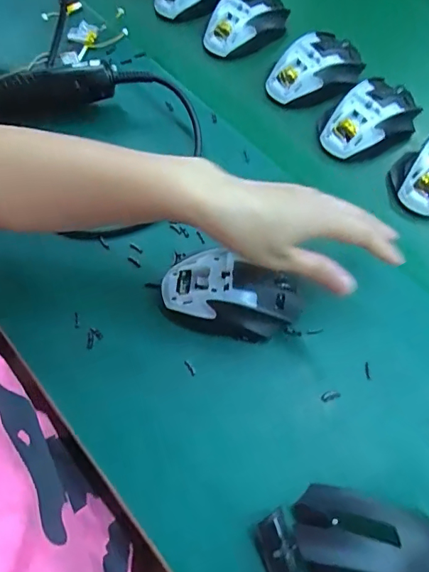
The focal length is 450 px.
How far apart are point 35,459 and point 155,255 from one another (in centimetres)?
21.1

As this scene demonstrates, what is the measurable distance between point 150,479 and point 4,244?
24.8 cm

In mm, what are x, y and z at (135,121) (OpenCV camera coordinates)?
(-88, -182, 496)

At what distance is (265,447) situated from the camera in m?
0.349

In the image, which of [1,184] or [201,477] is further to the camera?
[201,477]

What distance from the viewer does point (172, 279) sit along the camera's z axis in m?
0.378

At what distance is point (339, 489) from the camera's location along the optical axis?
32.3 cm

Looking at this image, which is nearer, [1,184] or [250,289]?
[1,184]

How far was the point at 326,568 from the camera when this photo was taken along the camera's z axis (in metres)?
0.284

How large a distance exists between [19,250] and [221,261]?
0.193 meters

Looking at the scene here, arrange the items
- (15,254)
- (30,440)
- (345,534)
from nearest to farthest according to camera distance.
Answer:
(30,440) → (345,534) → (15,254)

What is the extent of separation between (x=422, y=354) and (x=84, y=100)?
0.406m

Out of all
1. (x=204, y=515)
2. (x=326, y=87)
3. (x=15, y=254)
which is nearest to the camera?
(x=204, y=515)

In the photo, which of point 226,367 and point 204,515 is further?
point 226,367

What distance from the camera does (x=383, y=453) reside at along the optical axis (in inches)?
13.38

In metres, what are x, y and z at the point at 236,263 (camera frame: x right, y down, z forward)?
(0.018, -0.018, 0.361)

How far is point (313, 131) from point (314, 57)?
85 mm

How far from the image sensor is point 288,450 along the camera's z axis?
34.5 cm

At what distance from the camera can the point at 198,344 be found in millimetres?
372

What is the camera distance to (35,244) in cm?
41.8

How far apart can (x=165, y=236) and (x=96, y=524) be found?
0.243 meters

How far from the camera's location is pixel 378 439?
345mm

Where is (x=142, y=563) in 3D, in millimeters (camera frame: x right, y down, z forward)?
(-62, 238, 387)
